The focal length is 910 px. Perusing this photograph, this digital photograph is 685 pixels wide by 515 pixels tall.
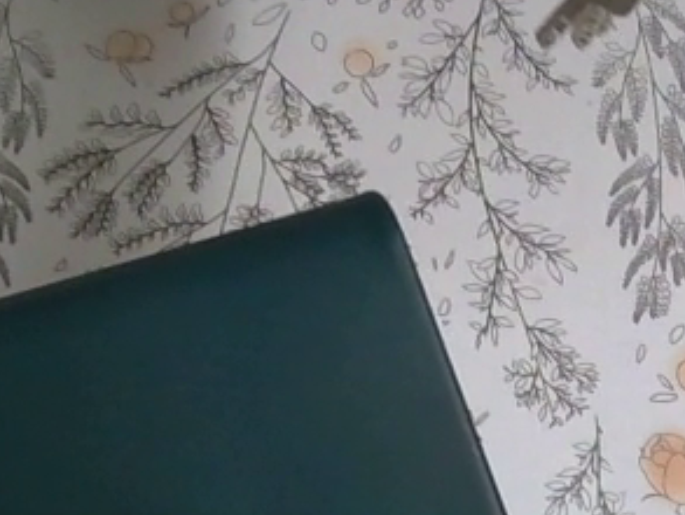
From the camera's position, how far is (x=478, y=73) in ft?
0.890

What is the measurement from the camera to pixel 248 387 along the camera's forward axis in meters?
0.117

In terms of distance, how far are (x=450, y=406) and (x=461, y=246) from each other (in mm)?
141

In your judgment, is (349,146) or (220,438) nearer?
(220,438)

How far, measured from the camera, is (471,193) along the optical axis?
0.852 ft

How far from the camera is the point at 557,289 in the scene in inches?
9.83

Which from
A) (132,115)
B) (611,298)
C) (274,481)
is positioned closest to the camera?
(274,481)

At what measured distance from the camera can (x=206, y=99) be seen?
10.64 inches

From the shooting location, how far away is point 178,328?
0.120 m

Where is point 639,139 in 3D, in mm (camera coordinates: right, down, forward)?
(88, -35, 264)

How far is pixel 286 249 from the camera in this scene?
124 millimetres

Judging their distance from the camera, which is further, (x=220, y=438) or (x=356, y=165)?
(x=356, y=165)

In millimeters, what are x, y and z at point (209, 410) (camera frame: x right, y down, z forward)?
(-17, 19, 116)

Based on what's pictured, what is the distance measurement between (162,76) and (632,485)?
17.5 cm

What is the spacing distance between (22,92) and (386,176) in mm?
107

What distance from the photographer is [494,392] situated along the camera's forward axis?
241mm

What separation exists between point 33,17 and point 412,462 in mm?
216

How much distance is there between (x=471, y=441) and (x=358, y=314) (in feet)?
0.072

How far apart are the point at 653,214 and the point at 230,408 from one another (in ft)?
0.582

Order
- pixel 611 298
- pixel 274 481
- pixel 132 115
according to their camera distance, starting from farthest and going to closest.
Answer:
pixel 132 115 → pixel 611 298 → pixel 274 481

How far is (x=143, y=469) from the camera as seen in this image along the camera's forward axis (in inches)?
4.47

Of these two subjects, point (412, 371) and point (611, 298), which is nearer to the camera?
point (412, 371)

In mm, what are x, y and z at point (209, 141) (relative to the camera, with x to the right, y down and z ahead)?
(-37, -33, 266)
